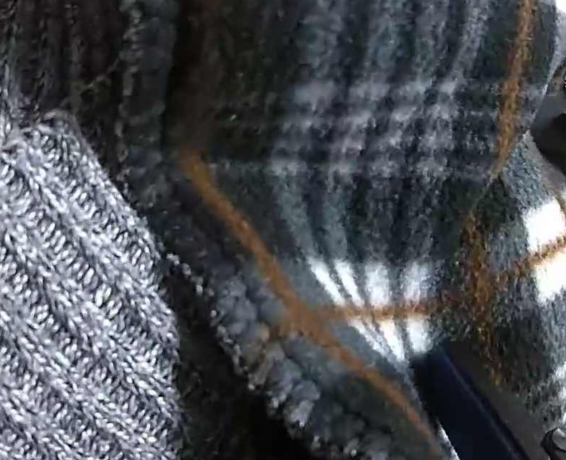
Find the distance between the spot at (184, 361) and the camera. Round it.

The camera is 0.07 m from the spot at (184, 361).

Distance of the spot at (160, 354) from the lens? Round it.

Looks like 0.07 m.

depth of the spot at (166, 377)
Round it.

Its depth is about 0.07 m.

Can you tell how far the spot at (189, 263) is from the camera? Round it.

Maybe 0.07 m.

